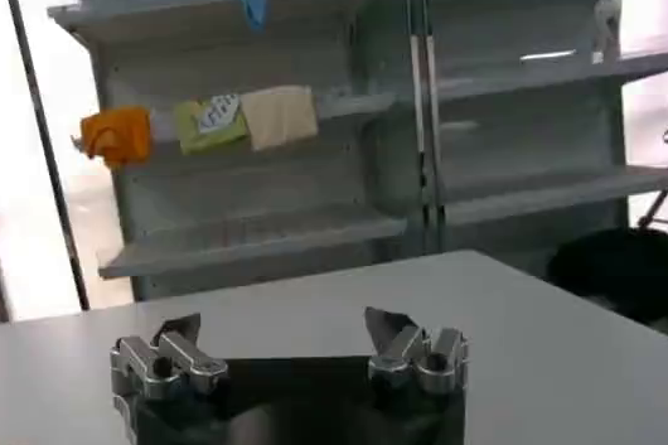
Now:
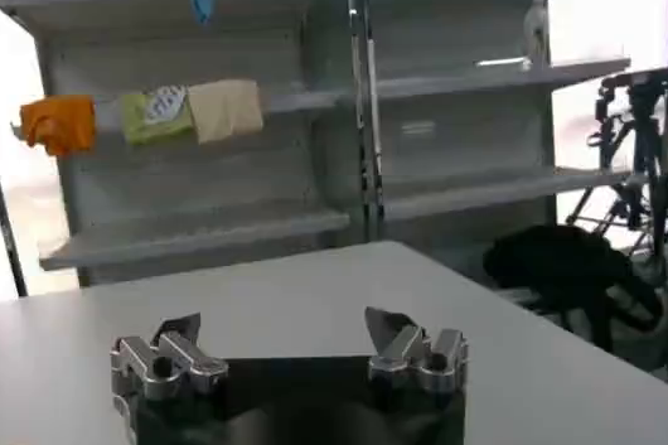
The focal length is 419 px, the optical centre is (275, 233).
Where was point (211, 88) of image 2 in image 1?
[264, 95]
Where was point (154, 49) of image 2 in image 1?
[204, 59]
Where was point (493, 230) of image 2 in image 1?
[557, 234]
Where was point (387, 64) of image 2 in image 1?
[446, 63]
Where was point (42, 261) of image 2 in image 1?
[101, 270]
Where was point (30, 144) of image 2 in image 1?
[90, 156]
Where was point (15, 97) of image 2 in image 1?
[72, 111]
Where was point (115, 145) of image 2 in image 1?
[170, 155]
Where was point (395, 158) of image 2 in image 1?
[450, 160]
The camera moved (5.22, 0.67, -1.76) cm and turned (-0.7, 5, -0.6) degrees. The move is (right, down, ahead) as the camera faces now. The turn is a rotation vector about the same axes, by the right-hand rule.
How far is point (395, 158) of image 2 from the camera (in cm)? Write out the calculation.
Match in image 1: (450, 160)
Lens distortion: small
Corrected for the turn = (450, 160) rotated by (0.7, -5, 0.6) degrees = (410, 159)
Parallax in x = 410 - 395 = 15 px
Pixels from centre = 410 - 275 = 135 px
Depth = (focal length * move right - pixels from centre * move ahead) / parallax = (419 * 5.22 - 135 * (-1.76)) / 15 = (2187.18 - (-237.6)) / 15 = 2424.78 / 15 = 161.7 cm
